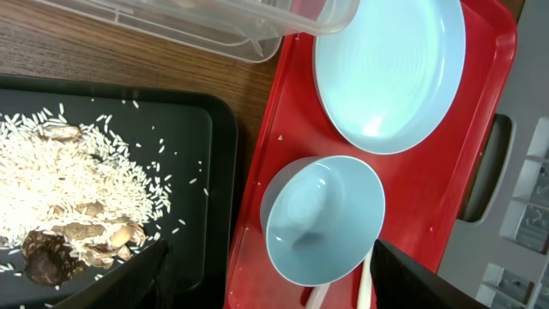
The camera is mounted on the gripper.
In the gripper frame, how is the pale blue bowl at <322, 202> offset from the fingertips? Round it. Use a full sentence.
Using the gripper's own axes, the move from the fingertips to the pale blue bowl at <322, 202> is 5cm to the right, 9cm down and 16cm forward.

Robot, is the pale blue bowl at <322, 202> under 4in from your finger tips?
No

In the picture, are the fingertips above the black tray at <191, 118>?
No.

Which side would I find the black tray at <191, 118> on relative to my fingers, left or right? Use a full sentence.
For alignment with the black tray at <191, 118>, the direction of travel is left.

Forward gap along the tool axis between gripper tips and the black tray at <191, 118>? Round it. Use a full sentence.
Only counting the approach direction, the black tray at <191, 118> is forward of the fingertip plane by 14cm.

